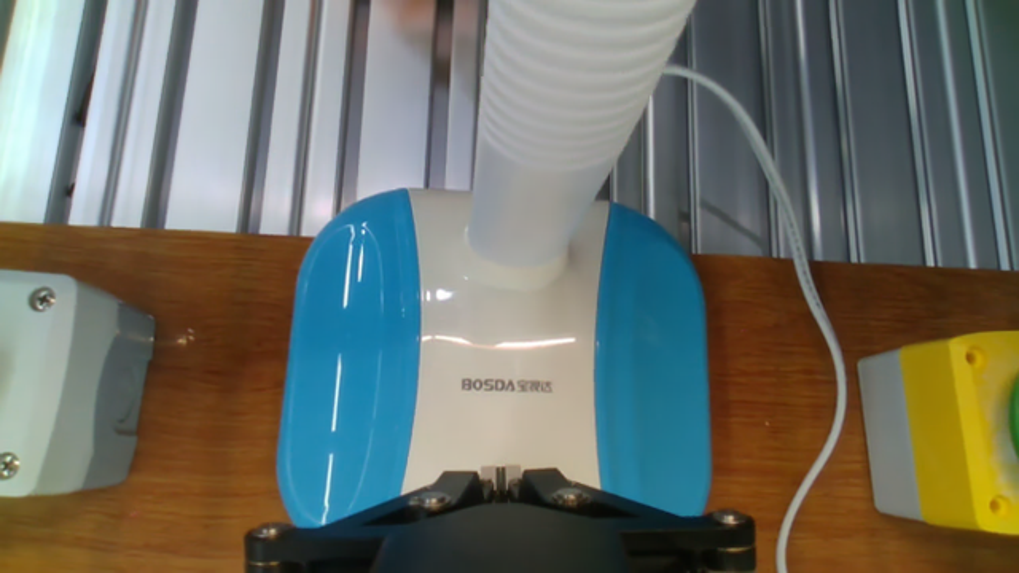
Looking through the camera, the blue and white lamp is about 28cm away.
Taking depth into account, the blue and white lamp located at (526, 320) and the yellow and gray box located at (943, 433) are 16cm apart.
